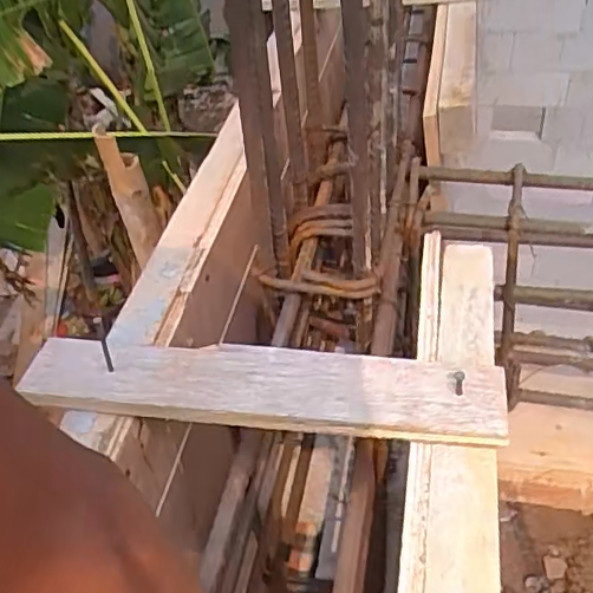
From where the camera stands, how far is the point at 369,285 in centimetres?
52.9

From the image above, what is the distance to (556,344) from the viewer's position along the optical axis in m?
0.764

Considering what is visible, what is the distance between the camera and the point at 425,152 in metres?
0.661

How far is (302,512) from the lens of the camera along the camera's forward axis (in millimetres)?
691

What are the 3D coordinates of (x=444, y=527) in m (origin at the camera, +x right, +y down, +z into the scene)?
(0.075, 0.116, 0.344)

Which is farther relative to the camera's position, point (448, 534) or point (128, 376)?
point (128, 376)

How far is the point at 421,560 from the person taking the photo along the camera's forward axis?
0.334 m

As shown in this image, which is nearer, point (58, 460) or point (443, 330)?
point (58, 460)

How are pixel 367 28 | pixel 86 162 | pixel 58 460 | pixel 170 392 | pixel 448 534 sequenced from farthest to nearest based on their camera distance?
pixel 86 162
pixel 367 28
pixel 170 392
pixel 448 534
pixel 58 460

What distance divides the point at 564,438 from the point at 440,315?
0.344m

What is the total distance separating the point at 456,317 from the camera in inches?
17.60

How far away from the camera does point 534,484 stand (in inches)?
27.56

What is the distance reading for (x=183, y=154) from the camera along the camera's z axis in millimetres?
1820

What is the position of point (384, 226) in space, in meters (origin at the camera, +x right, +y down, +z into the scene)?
(0.074, -0.059, 0.571)

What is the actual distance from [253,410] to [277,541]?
0.902 ft

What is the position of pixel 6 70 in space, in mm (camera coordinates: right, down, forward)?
(-1085, -846, 2523)

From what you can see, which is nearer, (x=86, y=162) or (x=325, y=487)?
(x=325, y=487)

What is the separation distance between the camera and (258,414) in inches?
15.48

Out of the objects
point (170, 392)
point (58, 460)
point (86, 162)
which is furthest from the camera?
point (86, 162)

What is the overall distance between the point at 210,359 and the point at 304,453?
0.989 feet

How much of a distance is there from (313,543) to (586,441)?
0.985 ft

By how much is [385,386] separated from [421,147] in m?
0.341

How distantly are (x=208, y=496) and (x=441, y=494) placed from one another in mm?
218
